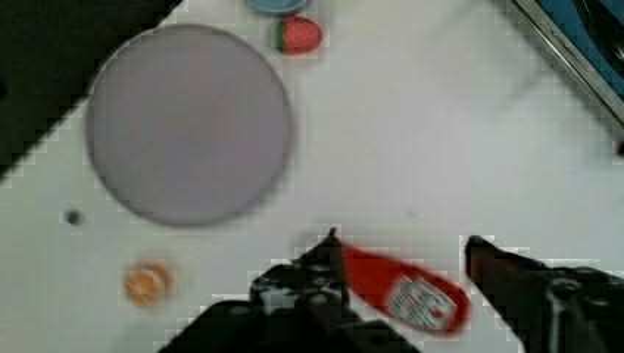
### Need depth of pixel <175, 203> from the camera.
0.573 m

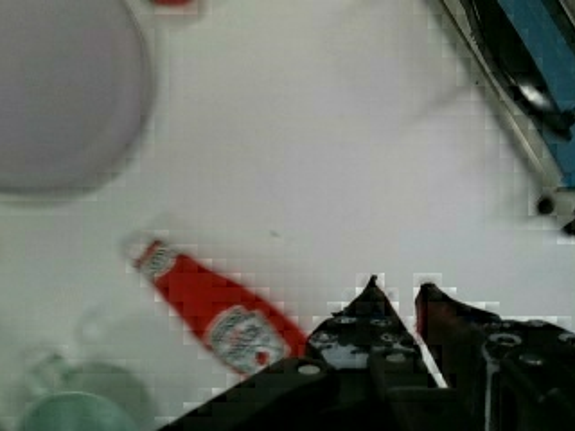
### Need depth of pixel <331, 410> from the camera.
0.106 m

